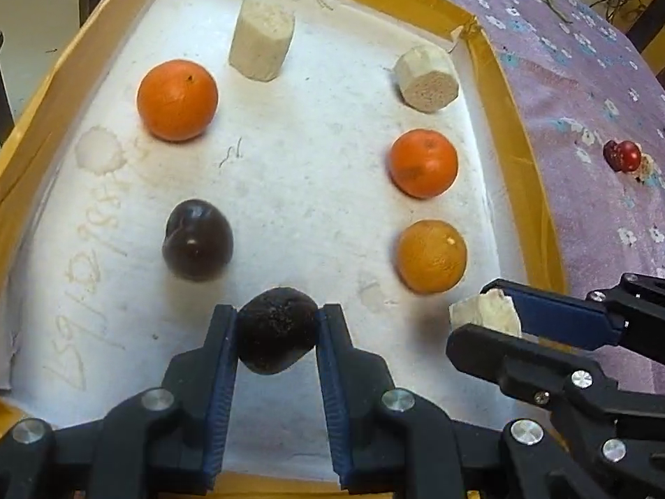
Looking from the camera, where would a wedge on the small red fruit at [622, 155] stop it from drifting sideways into the dark plum, right or left?
left
If the dark plum slides right in the image, does the sideways gap between it and the small red fruit at [622, 155] get smaller?
yes
Which side of the photo is the purple flowered cloth at [596, 75] not on, right or left?
left
Rotating the picture 90 degrees counterclockwise, which would sit farther right, the dark wrinkled fruit at [276, 330] or the dark plum?
the dark wrinkled fruit
